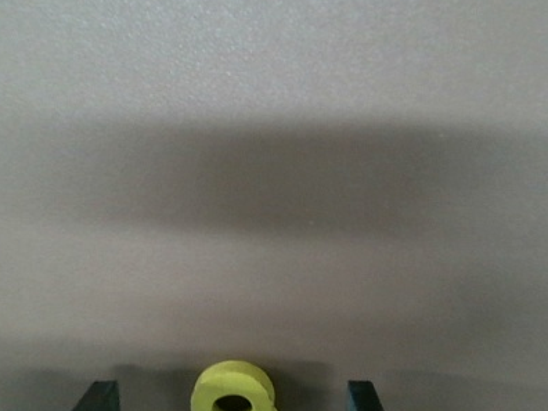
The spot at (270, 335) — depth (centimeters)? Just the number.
15.6
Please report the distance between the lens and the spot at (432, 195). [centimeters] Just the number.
14.7
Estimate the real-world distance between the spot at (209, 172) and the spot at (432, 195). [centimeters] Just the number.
6.1
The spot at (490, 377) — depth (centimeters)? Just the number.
15.9
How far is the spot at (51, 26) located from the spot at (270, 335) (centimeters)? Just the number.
10.3
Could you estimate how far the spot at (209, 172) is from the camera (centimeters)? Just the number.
14.6
